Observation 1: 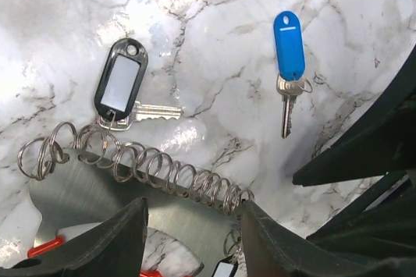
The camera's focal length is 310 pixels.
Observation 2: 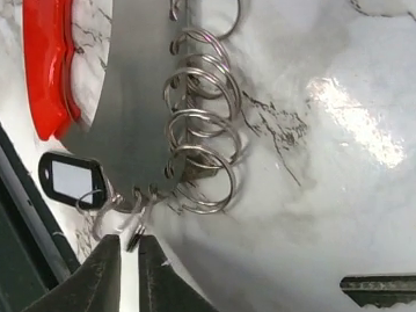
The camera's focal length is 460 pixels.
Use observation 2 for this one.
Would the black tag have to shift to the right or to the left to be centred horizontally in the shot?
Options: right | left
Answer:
right
